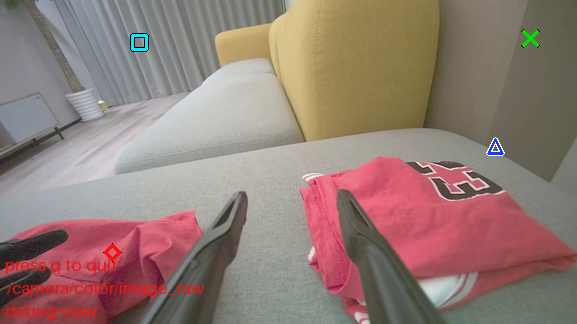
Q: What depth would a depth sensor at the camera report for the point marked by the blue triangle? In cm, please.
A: 44.6 centimetres
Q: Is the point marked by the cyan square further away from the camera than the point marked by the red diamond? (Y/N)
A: Y
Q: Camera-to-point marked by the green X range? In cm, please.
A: 34.6 centimetres
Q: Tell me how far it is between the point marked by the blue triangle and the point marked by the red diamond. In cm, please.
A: 65.1 centimetres
